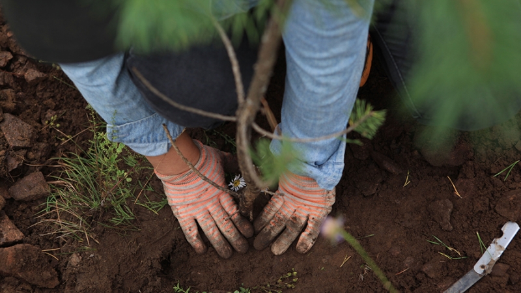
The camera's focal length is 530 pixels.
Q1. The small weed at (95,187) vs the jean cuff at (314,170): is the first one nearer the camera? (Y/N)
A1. N

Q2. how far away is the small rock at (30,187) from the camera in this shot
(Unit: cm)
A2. 96.0 centimeters, roughly.

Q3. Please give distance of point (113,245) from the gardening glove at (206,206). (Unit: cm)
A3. About 17.9 centimeters.

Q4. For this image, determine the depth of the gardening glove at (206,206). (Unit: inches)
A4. Roughly 37.8 inches from the viewpoint.

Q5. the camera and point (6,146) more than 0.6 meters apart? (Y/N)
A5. Y

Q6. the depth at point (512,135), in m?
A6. Around 0.921 meters.

